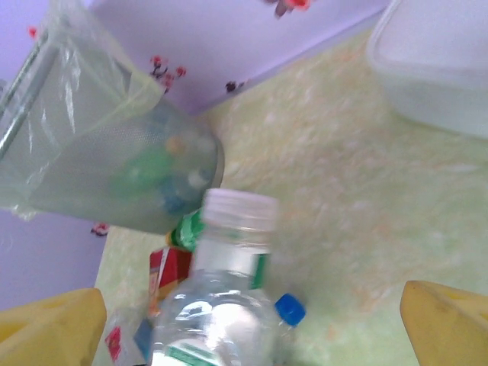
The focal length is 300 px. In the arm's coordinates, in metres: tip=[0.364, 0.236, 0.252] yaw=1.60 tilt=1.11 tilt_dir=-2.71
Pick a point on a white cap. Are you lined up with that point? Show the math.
White cap: pixel (227, 207)
Where the gripper would land if it went straight down: (428, 332)
Offset right in the picture ≈ -0.034 m
Offset up in the picture ≈ 0.053 m
Picture right, in the arm's axes = (cos(yaw), sin(yaw)) = (cos(1.60), sin(1.60)) = (-0.029, 1.000)
Picture up, in the arm's axes = (-sin(yaw), cos(yaw)) = (-1.000, -0.029)
Move = offset right * picture right + offset up * picture up = -0.034 * (-0.029, 1.000) + 0.053 * (-1.000, -0.029) = (-0.052, -0.036) m
New position = tip + move = (0.364, 0.236) + (-0.052, -0.036) = (0.312, 0.200) m
Length of the move = sqrt((-0.052)^2 + (-0.036)^2) = 0.063 m
Lined up (within 0.02 m)? 0.063 >= 0.02, so no
